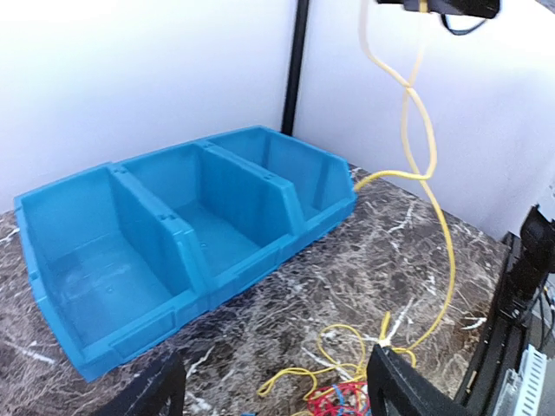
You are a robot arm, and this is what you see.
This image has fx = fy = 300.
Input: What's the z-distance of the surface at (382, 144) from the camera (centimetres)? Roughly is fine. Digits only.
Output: 75
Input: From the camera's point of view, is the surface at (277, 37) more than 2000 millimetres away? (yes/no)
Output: No.
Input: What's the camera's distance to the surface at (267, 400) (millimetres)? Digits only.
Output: 248
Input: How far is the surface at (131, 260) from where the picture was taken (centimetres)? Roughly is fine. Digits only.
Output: 38
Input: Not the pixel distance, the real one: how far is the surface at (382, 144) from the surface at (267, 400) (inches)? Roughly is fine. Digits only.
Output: 27
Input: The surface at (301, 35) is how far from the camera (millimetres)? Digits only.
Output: 790
